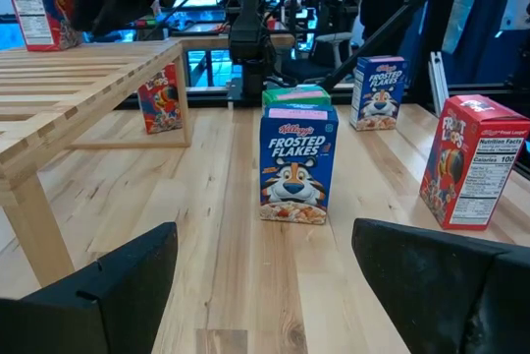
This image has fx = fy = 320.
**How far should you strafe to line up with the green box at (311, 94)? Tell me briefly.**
7.7 centimetres to the right, more or less.

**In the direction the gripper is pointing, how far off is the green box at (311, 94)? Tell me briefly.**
Still 28.0 centimetres.

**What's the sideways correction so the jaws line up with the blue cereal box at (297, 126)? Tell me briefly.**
About 5.2 centimetres to the right, I think.

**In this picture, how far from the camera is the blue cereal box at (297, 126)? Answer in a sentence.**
It's about 31.4 centimetres away.

